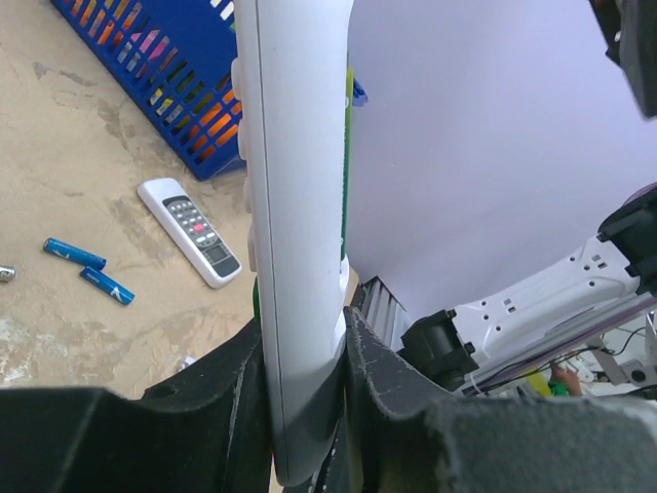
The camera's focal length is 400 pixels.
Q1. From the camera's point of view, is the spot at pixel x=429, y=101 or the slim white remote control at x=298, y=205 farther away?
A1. spot at pixel x=429, y=101

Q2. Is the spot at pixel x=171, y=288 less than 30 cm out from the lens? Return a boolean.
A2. False

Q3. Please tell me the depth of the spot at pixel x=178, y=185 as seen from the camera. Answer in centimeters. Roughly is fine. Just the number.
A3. 45

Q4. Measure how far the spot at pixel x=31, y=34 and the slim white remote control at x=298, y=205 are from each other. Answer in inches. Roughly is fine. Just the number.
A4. 20

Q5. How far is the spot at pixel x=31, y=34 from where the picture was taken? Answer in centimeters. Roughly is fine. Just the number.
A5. 42

